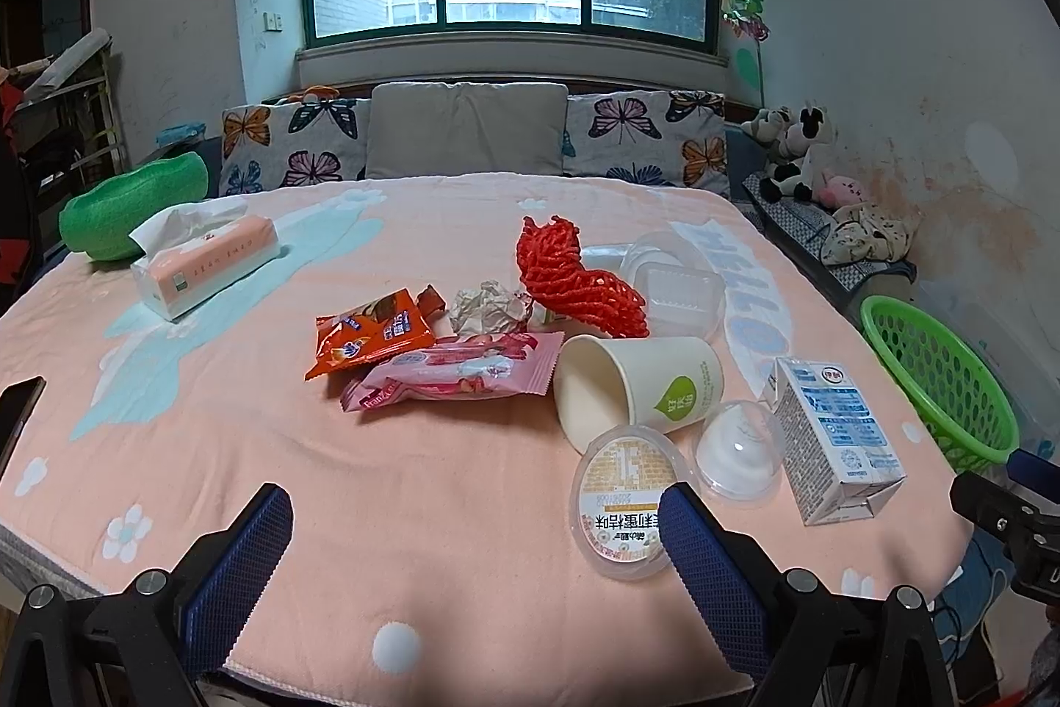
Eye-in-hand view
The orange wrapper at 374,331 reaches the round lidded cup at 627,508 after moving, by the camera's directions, 0.136 m right, 0.086 m down and 0.108 m back.
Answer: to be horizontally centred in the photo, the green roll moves right.
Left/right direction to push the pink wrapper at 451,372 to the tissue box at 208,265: left.
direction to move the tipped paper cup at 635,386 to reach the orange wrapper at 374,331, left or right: left
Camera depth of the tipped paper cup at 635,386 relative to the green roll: closer.
